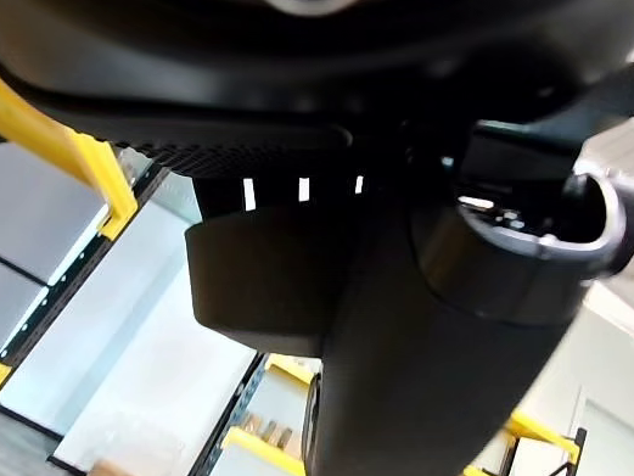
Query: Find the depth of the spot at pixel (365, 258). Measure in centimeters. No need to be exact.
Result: 7 cm
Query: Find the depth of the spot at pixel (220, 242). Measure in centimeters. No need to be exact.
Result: 9 cm
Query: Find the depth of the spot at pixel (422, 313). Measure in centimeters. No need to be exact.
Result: 6 cm
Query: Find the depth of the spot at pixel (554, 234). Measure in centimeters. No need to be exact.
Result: 6 cm
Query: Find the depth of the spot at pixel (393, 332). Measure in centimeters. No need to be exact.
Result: 6 cm
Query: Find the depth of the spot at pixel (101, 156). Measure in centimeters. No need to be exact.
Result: 61 cm
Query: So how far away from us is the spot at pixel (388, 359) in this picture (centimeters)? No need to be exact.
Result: 7 cm
